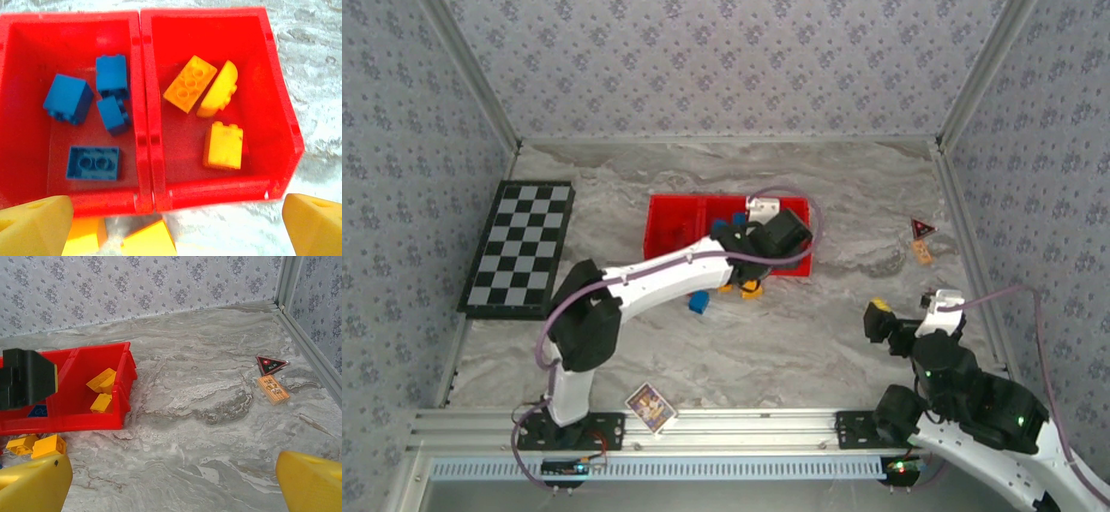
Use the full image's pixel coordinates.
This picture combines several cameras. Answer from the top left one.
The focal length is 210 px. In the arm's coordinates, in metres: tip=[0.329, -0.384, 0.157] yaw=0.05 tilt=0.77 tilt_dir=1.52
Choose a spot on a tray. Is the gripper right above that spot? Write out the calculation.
Tray: pixel (145, 160)
Where the gripper would land: (166, 202)
Offset right in the image ≈ -0.018 m
Offset up in the image ≈ 0.030 m
Image right, in the arm's axes = (cos(yaw), sin(yaw)) = (cos(0.05), sin(0.05)) = (0.999, 0.050)
Image up, in the arm's axes = (-sin(yaw), cos(yaw)) = (-0.050, 0.999)
Move = offset right · image right + offset up · image up = -0.018 · (0.999, 0.050) + 0.030 · (-0.050, 0.999) = (-0.019, 0.029) m
Target = tip + move = (0.329, -0.384) + (-0.019, 0.029) = (0.310, -0.355) m
Distance to move = √((-0.019)² + 0.029²) = 0.035 m
Lined up (within 0.02 m)? 0.035 ≥ 0.02, so no
